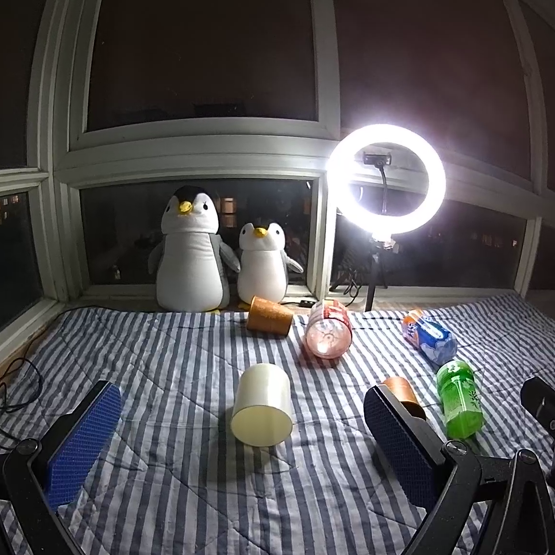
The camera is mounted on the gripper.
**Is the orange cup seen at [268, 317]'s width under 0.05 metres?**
No

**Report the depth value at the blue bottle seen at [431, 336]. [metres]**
Depth: 0.474 metres.

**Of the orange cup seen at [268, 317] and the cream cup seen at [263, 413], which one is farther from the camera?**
I think the orange cup.

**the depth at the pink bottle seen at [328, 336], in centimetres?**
50.1 centimetres or so.

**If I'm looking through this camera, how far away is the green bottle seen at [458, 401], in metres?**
Close to 0.314 metres.

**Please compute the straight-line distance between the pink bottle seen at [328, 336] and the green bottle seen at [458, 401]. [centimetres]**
The distance is about 25.2 centimetres.

